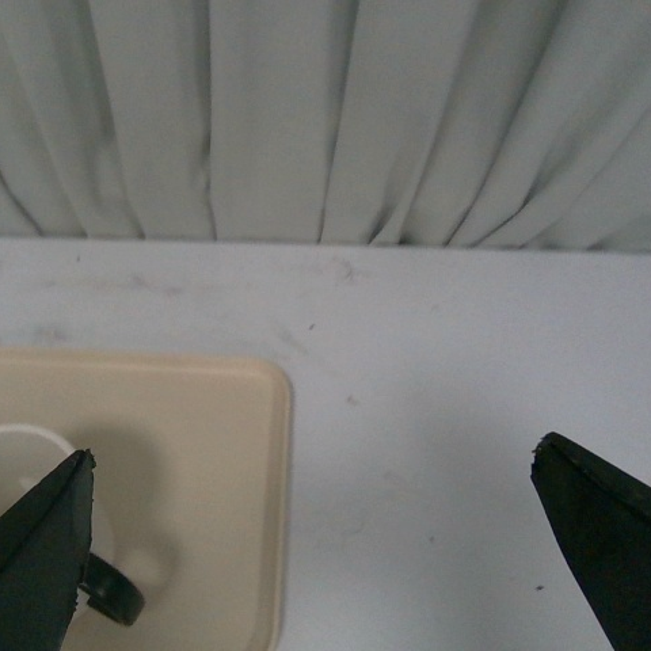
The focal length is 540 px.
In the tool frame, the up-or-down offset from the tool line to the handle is 17 centimeters down.
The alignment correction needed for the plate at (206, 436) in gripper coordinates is 4 centimeters left and 19 centimeters down.
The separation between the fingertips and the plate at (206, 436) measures 30 centimeters.
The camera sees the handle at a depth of 26 centimeters.
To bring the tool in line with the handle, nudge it left.
